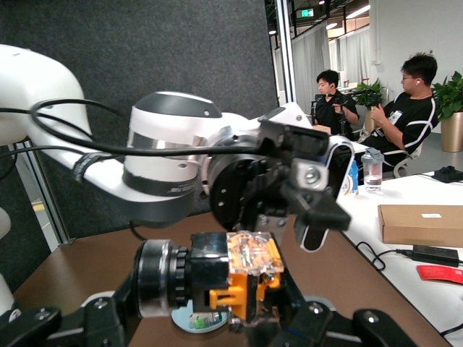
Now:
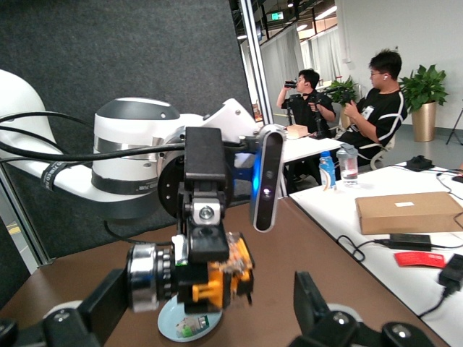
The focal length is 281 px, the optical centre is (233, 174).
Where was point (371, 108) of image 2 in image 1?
[399, 113]
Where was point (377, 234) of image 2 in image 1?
[399, 244]
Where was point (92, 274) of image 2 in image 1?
[109, 257]
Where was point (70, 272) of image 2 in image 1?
[88, 253]
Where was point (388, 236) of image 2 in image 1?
[411, 247]
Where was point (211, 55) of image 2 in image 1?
[241, 49]
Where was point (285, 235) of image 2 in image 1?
hidden
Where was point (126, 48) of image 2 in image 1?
[158, 37]
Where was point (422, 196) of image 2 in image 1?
[450, 208]
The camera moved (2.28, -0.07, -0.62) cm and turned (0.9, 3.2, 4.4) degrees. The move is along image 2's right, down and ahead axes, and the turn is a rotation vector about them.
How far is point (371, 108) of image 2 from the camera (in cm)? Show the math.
Match in image 1: (399, 113)
Lens distortion: small
With the camera's turn undone = (399, 113) rotated by (-0.9, -3.2, -4.4) degrees = (373, 108)
Shift in x = 373 - 371 = 2 px, too small to triangulate
Depth ≈ 257.1 cm
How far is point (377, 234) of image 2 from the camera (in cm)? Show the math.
Match in image 1: (399, 244)
Lens distortion: small
With the camera's turn undone = (399, 244) rotated by (-0.9, -3.2, -4.4) degrees = (384, 234)
Shift in x = 384 - 377 = 7 px, too small to triangulate
Depth ≈ 94.5 cm
